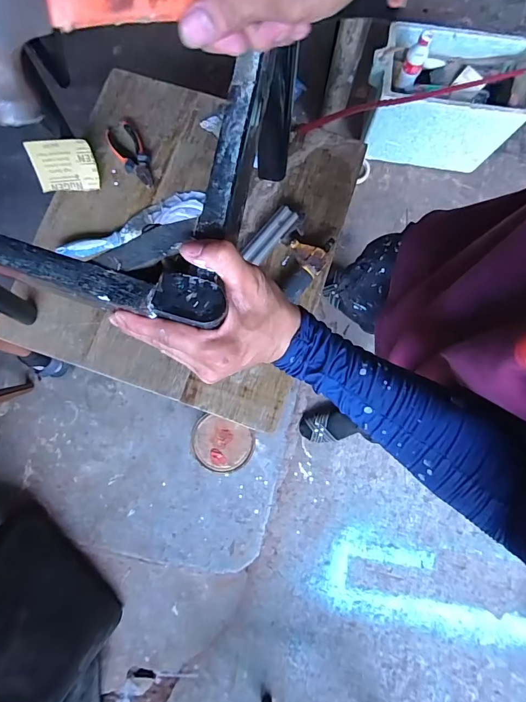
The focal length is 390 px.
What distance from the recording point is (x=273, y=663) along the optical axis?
4.223ft

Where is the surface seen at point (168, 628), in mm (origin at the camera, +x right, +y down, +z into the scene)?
(-291, 834, 1182)

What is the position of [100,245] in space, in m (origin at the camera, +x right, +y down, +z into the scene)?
(-0.308, -0.197, 0.710)

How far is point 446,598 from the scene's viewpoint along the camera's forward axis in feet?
4.183

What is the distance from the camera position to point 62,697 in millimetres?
901

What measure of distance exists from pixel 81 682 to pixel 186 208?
1.182 m

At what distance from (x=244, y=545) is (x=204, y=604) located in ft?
0.824

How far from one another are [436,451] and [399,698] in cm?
141.4

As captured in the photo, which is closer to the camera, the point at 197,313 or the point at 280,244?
the point at 197,313

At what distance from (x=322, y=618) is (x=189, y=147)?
4.541 ft

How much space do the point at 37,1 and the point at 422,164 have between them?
136.9 centimetres

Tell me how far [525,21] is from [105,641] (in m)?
2.420

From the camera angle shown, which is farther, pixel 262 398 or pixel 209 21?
pixel 262 398

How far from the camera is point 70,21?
193mm

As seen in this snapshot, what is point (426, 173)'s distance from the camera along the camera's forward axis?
132.6 cm

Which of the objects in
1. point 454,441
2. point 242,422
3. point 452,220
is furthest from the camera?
point 242,422

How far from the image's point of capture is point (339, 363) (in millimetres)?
335

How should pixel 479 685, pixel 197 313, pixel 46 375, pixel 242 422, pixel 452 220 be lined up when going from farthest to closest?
pixel 479 685 → pixel 46 375 → pixel 242 422 → pixel 452 220 → pixel 197 313

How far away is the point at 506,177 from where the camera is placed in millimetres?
1331

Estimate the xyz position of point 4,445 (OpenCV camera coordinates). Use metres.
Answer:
(-0.781, 0.283, 1.138)

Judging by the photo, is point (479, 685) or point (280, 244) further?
point (479, 685)

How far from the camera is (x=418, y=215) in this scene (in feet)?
4.345

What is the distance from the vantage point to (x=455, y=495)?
12.89 inches
